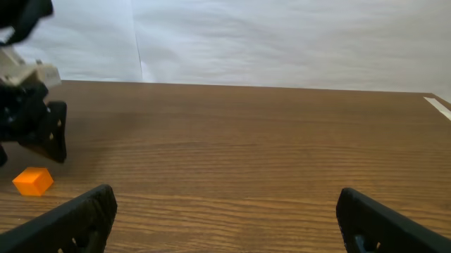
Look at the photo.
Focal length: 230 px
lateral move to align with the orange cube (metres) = left by 0.25
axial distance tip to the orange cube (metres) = 0.15
